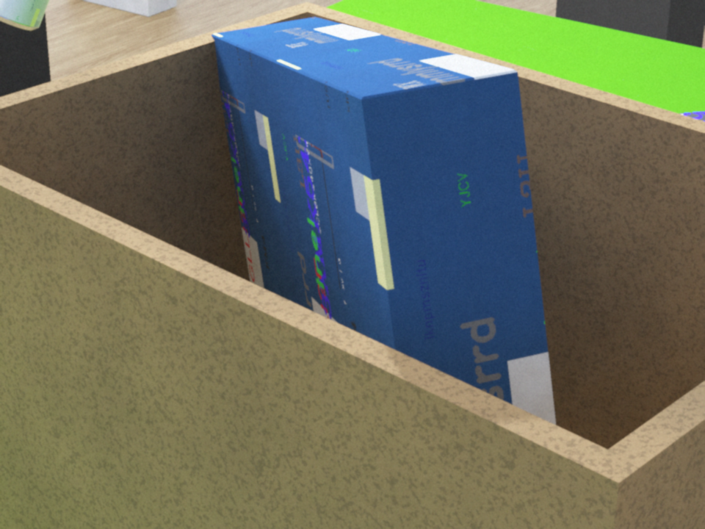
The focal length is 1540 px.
Pixel (167, 24) is how far from the camera?
401.4 cm.

The box @ (391, 196) is how far from the camera?
52.7 cm.

Pixel (199, 30) is how far from the camera?
397.4 cm.

Pixel (250, 17) is how far from the camera?
407.5 cm.

Pixel (136, 125) is how far from the camera?
76.1 cm.

Pixel (8, 477) is how far from the camera?
70.2 cm.

Depth of pixel (81, 479) from the viewer?
65.7 cm.

